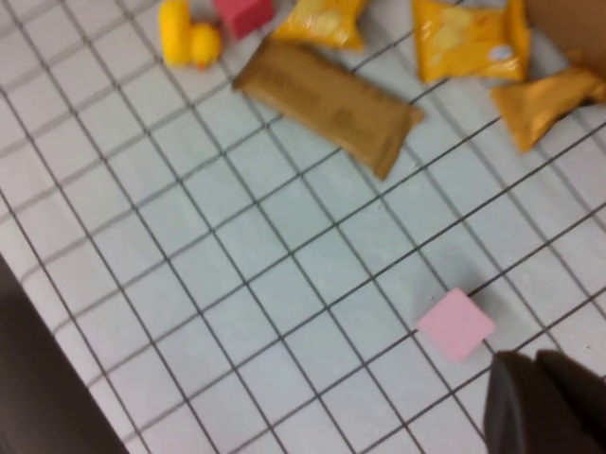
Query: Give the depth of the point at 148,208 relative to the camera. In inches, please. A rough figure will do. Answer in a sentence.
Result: The distance between the lens and the point at 148,208 is 17 in.
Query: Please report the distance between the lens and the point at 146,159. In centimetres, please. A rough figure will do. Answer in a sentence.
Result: Looking through the camera, the point at 146,159 is about 45 cm away.
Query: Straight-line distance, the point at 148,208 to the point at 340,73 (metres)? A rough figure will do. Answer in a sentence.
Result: Measured point to point, the point at 148,208 and the point at 340,73 are 0.18 m apart.
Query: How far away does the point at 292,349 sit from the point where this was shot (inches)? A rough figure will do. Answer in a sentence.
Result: In this image, the depth of the point at 292,349 is roughly 17 in.
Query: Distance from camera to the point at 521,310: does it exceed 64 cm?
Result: no
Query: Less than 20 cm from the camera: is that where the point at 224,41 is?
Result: no
